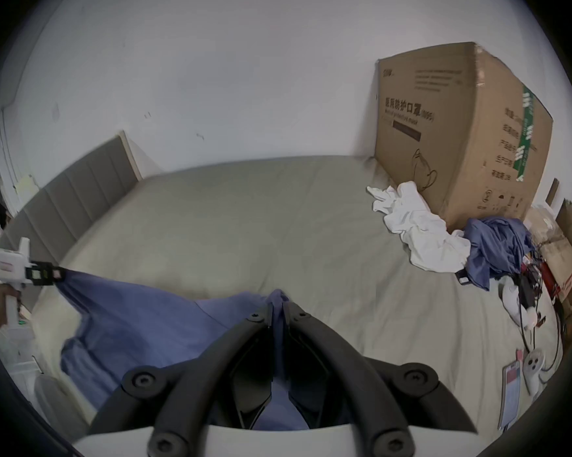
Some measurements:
Prompt: From the viewpoint of this shot, is the spot at (289, 188) under 92 cm away?
Response: Yes

Prompt: What's the distance to the spot at (182, 91) from the camera position, in cm? Reply in plain English.
Response: That's 70 cm.

Prompt: How far does the camera sit from the spot at (323, 187), in cm? Reply in plain English.
Response: About 63 cm from the camera.

Prompt: which is deeper the spot at (321, 174) or the spot at (269, 279)
Reply in plain English.
Response: The spot at (321, 174) is more distant.

